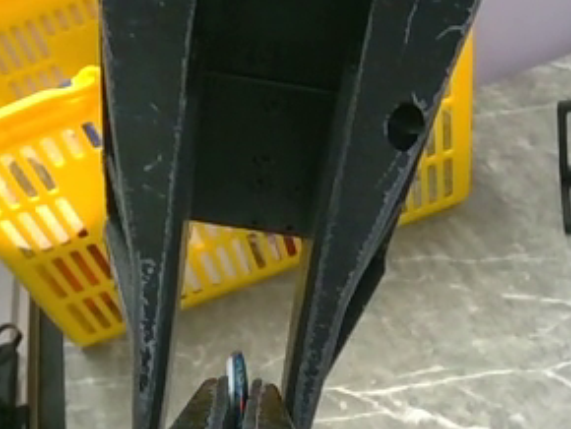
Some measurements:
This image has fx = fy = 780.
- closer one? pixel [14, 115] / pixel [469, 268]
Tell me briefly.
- Closer: pixel [14, 115]
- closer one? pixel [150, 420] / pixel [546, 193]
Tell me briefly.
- Closer: pixel [150, 420]
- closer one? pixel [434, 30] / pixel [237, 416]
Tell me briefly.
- Closer: pixel [237, 416]
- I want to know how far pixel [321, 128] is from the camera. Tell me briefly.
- That's 6.9 inches.
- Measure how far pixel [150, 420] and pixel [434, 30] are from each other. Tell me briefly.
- Close to 3.8 inches.
